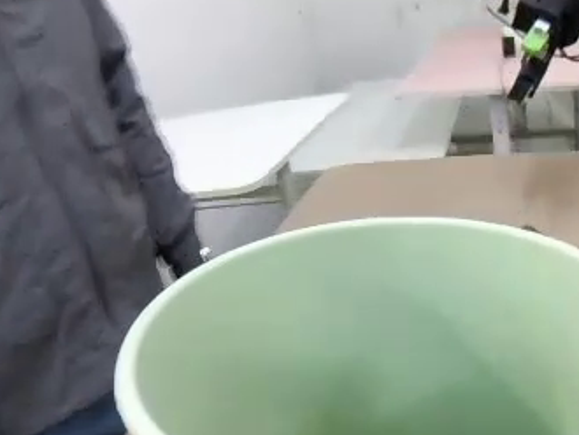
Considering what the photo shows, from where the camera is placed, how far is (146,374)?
93 mm

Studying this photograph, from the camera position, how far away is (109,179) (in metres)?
0.638

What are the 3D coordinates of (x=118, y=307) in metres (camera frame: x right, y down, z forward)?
(-0.183, 0.091, 0.653)

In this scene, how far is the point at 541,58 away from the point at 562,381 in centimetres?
68.6

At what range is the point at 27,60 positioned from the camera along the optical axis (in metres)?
0.555

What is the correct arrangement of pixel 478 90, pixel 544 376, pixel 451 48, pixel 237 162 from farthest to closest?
1. pixel 451 48
2. pixel 478 90
3. pixel 237 162
4. pixel 544 376

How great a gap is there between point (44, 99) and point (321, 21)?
10.163 ft

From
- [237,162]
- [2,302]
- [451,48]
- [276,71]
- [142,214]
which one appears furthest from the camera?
[276,71]

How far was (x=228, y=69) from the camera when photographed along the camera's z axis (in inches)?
121.59

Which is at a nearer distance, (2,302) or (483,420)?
(483,420)

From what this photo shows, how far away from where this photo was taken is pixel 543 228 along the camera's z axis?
724 millimetres

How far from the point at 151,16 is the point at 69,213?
7.352ft

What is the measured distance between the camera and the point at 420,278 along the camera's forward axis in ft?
0.403

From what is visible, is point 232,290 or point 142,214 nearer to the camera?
point 232,290

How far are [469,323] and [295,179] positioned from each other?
1.322 metres

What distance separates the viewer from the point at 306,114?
151.9 cm

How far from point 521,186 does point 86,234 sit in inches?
22.83

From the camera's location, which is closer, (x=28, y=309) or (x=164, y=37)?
(x=28, y=309)

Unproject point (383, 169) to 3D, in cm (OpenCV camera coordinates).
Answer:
(15.0, -8.0, 102.1)

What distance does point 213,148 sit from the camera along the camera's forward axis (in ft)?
4.794

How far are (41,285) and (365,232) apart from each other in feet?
1.641

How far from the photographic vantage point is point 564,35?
715mm

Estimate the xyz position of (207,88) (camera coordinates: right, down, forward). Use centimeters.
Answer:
(-39.2, -61.7, 297.3)
